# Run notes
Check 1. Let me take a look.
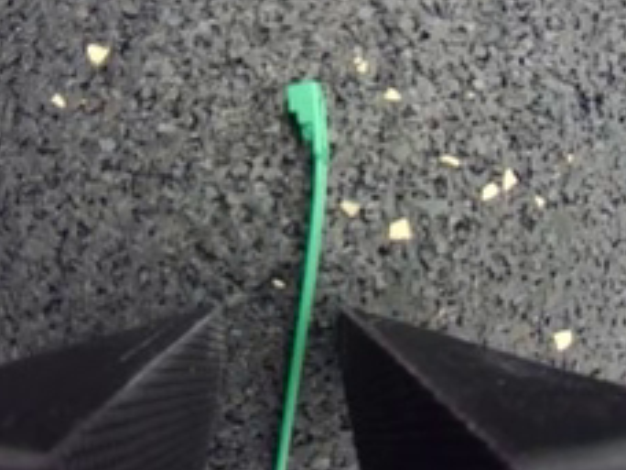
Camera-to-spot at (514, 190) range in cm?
I'd say 12.4 cm.
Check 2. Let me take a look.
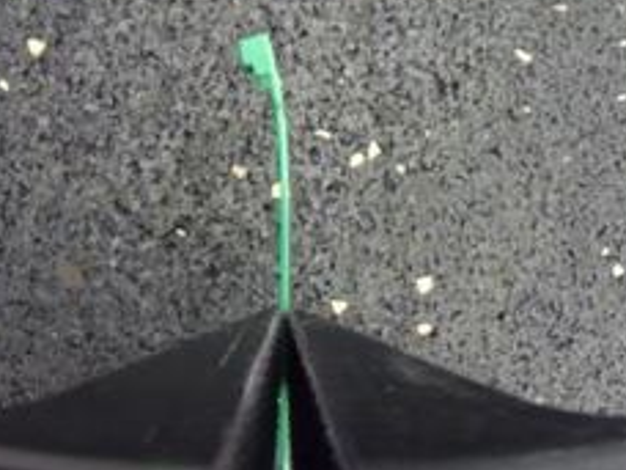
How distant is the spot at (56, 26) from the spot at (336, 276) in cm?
Estimated: 9.3 cm.
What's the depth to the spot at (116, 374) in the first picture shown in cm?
6.5 cm, roughly.
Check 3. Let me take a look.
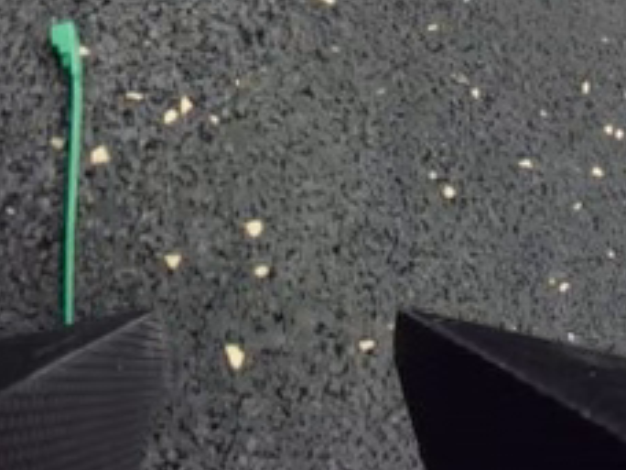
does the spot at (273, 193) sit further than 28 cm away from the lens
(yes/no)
no
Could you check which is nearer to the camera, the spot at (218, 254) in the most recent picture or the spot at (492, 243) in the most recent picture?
The spot at (218, 254) in the most recent picture, it seems.
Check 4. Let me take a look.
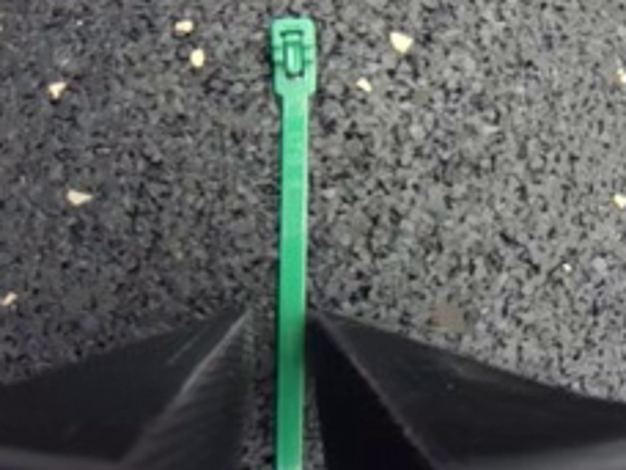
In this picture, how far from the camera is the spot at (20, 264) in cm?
It's about 11.4 cm away.
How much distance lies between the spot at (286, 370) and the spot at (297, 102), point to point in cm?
Looks like 5.1 cm.
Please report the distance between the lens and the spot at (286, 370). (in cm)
Somewhere near 11.1 cm.
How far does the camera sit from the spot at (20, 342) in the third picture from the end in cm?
Close to 13.3 cm.
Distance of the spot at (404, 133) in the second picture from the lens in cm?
Looks like 15.6 cm.
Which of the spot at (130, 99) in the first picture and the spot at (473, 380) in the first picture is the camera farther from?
My answer is the spot at (130, 99) in the first picture.
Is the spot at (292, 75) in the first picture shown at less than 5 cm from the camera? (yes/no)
no
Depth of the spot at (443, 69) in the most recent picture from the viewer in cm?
That's 12.4 cm.
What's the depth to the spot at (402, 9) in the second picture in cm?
The camera is 15.9 cm from the spot at (402, 9) in the second picture.
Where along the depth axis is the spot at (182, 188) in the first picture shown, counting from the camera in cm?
Depth: 11.8 cm.
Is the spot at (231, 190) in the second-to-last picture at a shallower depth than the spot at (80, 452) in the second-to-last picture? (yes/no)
no
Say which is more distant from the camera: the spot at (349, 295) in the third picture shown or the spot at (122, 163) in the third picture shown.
It's the spot at (349, 295) in the third picture shown.
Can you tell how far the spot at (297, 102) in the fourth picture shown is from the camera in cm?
Close to 12.0 cm.
